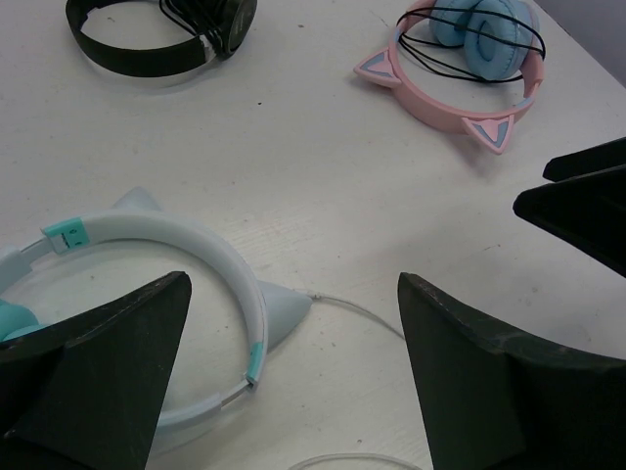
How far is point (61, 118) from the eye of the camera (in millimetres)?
333

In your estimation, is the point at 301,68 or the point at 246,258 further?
the point at 301,68

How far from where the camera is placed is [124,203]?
304mm

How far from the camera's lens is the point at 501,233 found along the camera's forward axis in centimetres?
35.7

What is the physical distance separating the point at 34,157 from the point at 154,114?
0.104 meters

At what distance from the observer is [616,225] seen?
0.547 ft

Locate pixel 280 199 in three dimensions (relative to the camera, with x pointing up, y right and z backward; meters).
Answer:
(0.034, -0.022, -0.334)

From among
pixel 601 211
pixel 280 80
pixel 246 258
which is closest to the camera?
pixel 601 211

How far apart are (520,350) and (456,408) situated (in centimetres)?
2.8

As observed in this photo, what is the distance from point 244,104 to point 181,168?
9.8 cm

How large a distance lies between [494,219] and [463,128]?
0.099 meters

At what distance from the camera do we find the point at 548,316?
0.323 meters

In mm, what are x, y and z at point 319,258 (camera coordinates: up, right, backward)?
(-16, 11, -313)

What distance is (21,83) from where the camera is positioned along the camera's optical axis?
1.125ft

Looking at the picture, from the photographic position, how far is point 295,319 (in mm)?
286

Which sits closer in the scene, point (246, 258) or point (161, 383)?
point (161, 383)

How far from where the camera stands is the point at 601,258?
0.174 metres

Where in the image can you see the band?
(211,247)
